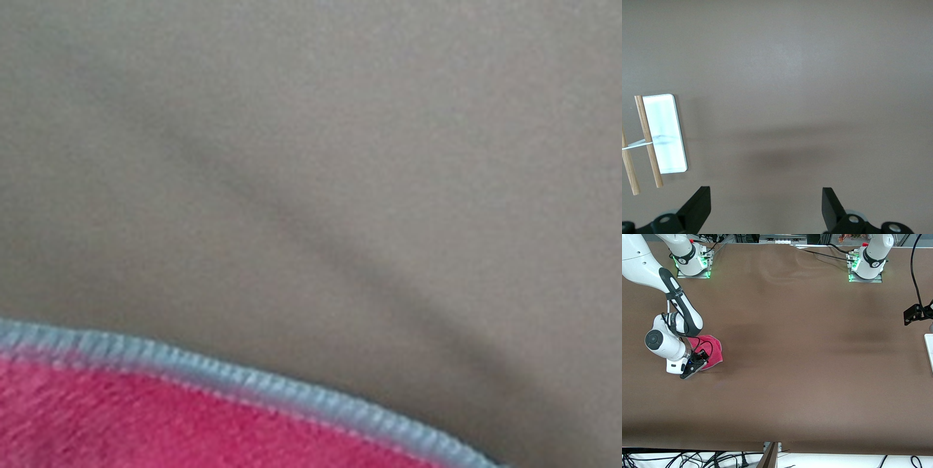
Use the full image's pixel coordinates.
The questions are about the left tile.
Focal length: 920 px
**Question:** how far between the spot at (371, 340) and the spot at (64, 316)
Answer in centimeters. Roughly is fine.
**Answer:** 6 cm

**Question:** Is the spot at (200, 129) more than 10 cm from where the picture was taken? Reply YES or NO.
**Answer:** YES

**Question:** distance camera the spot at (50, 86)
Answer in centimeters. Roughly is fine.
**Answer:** 17 cm

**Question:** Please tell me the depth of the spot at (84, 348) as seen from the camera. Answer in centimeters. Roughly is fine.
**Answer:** 16 cm

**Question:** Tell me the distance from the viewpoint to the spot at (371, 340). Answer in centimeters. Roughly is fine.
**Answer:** 16 cm

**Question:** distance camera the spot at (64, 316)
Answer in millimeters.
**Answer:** 172 mm

